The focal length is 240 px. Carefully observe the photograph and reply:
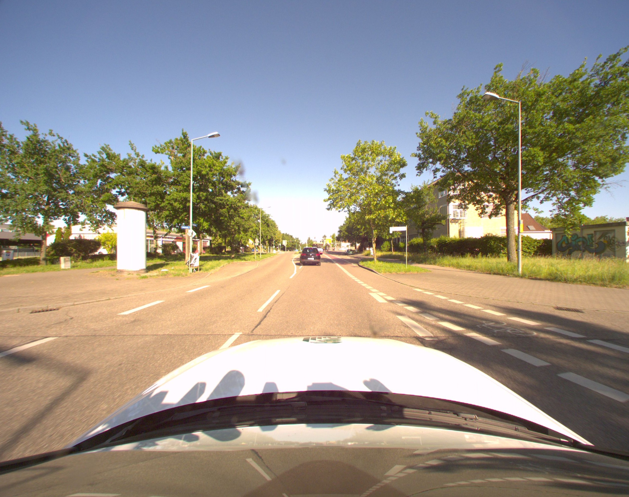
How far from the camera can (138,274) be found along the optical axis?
518 inches

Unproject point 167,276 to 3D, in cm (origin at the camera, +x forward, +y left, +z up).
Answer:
(1311, 845, -159)

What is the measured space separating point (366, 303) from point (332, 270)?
9.84 m

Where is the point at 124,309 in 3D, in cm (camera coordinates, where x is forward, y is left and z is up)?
(640, 530, -168)

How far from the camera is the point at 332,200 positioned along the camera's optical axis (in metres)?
20.3

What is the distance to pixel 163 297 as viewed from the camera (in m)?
7.84

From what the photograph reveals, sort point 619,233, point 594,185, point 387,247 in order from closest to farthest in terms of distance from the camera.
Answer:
point 594,185 → point 619,233 → point 387,247

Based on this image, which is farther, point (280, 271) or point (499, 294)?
point (280, 271)

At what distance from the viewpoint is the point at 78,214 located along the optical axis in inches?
684

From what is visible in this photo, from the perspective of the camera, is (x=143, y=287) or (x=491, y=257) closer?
(x=143, y=287)

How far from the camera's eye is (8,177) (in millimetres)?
15286

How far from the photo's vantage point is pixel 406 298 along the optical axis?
740 centimetres

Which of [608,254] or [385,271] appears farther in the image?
[608,254]

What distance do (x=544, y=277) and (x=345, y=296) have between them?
9.31 m

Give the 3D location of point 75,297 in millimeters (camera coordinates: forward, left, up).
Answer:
(7947, 8215, -1677)

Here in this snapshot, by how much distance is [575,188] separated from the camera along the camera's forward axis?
1538 centimetres

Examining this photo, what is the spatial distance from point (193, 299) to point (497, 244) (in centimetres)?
2341

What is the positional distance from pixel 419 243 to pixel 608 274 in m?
24.2

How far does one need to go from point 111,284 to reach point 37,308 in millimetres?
4054

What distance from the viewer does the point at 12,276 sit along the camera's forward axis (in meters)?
12.8

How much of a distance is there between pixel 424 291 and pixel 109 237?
43.7m

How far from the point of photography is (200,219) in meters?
20.7

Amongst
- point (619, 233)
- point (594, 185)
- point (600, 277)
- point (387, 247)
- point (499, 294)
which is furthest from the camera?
point (387, 247)
